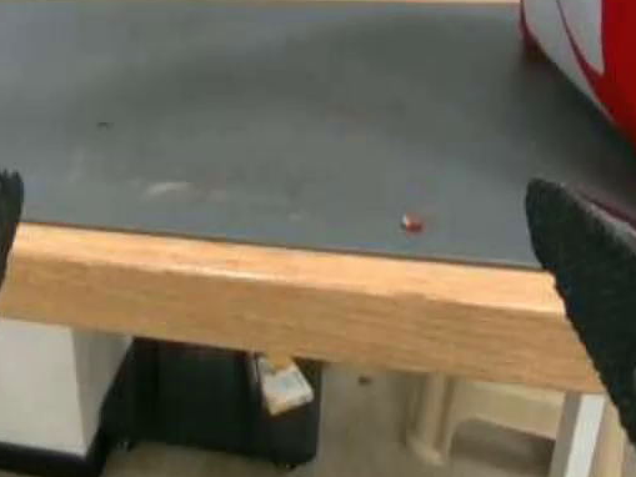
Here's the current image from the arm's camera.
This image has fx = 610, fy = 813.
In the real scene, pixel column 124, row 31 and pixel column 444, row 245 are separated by 34.6 cm, point to point.
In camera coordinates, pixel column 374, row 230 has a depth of 26.7 cm.
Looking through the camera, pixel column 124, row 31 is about 49.7 cm away.
